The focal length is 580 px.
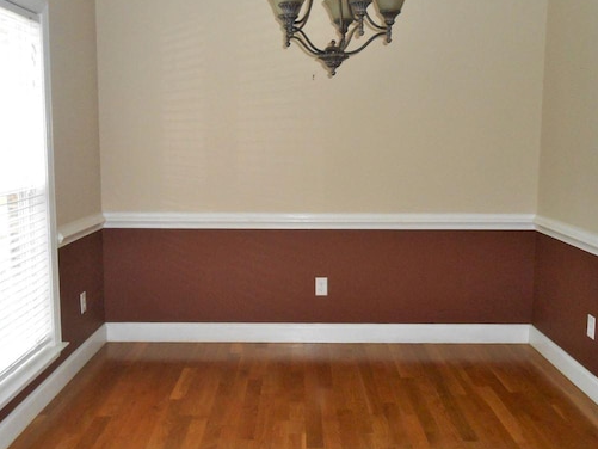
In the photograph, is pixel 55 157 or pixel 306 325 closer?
pixel 55 157

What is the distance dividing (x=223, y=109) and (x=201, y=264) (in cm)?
106

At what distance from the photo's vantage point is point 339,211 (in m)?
3.89

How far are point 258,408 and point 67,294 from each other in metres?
1.29

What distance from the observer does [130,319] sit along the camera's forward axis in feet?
13.2

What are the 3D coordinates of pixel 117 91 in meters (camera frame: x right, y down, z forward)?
(-1.19, -0.88, 3.78)

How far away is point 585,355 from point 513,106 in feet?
5.28

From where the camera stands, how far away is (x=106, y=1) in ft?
12.2

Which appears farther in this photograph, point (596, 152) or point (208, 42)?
point (208, 42)

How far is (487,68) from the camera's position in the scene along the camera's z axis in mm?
3769

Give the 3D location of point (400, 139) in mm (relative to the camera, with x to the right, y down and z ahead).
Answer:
(670, -564, 3815)

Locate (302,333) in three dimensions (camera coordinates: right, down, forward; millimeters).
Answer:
(24, 751, 3998)

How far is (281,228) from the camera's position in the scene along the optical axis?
391cm

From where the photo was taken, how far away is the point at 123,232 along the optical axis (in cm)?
393

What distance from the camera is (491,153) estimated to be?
384cm

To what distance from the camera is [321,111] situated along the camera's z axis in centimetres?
379

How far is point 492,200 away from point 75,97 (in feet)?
8.95

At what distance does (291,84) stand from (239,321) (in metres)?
1.65

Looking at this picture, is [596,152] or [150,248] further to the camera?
[150,248]

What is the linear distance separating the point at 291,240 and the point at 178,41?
4.95 feet

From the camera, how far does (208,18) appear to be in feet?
12.2
